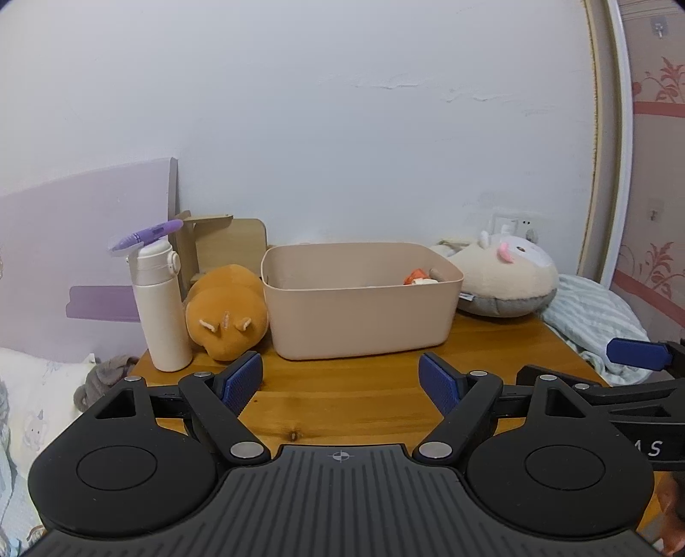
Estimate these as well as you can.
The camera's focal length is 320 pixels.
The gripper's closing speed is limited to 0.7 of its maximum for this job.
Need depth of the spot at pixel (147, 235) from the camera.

About 348 millimeters.

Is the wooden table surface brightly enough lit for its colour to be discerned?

Yes, the table surface is clearly lit and its warm brown colour is visible.

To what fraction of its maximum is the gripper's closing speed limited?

The closing speed is limited to 0.7 of its maximum.

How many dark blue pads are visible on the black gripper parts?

Three

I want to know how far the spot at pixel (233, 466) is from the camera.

About 57 millimeters.

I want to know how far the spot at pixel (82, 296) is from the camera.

About 639 millimeters.

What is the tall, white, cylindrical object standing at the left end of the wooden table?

A bottle

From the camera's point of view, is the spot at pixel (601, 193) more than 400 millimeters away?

Yes.

